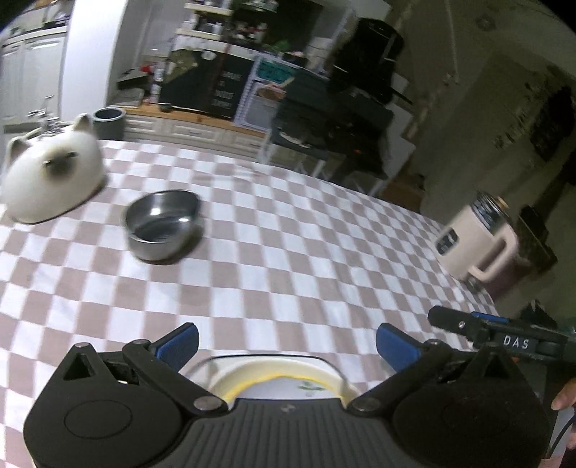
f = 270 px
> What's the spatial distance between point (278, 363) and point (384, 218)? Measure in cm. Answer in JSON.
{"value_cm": 52}
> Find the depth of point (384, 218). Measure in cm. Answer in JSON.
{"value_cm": 63}
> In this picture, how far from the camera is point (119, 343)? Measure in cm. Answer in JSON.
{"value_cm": 23}
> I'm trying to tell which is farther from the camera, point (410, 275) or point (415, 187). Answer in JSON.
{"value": "point (415, 187)"}
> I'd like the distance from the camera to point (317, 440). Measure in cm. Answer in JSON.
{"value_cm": 5}
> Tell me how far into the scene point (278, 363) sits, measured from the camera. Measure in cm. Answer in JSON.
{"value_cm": 23}
